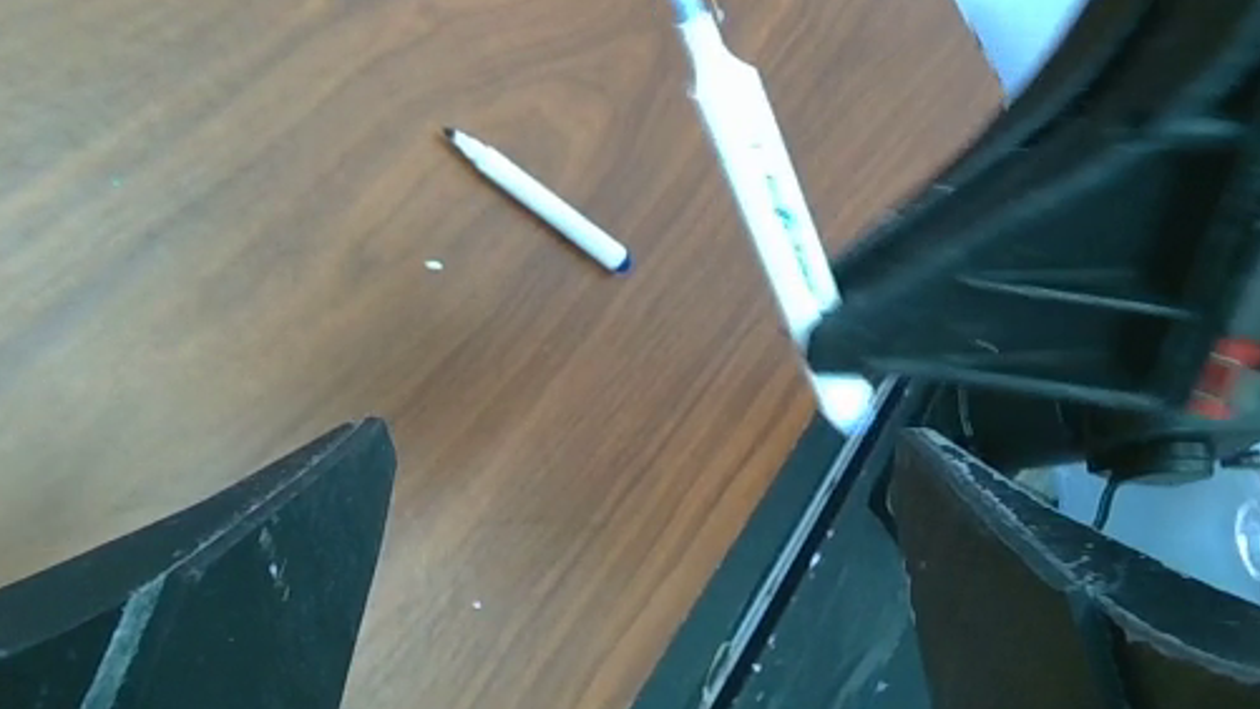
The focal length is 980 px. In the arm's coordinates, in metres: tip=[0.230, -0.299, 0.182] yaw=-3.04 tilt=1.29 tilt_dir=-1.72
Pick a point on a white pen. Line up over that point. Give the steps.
White pen: pixel (494, 167)
Going straight down, the gripper lands at: (246, 539)
Gap right in the image ≈ 0.064 m
Gap up in the image ≈ 0.133 m
Image right, in the arm's axes = (cos(yaw), sin(yaw)) = (cos(-3.04), sin(-3.04)) = (-0.995, -0.101)
Image up, in the arm's axes = (-sin(yaw), cos(yaw)) = (0.101, -0.995)
Move = gap right × image right + gap up × image up = 0.064 × (-0.995, -0.101) + 0.133 × (0.101, -0.995) = (-0.050, -0.139) m
Goal = tip + move = (0.230, -0.299) + (-0.050, -0.139) = (0.180, -0.438) m
Distance to move = √((-0.050)² + (-0.139)²) = 0.148 m
Lined up already (within 0.02 m)? 0.148 ≥ 0.02, so no
